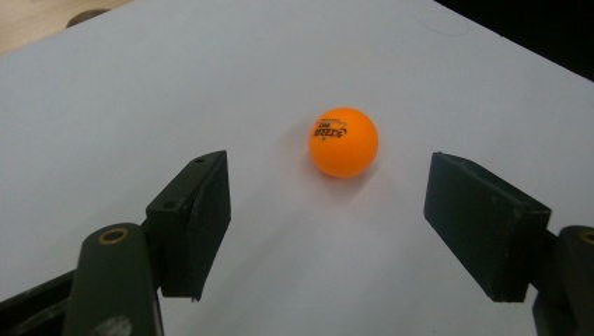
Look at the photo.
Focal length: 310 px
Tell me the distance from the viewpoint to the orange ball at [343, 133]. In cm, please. 15.9 centimetres
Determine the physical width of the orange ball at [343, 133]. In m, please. 0.037 metres
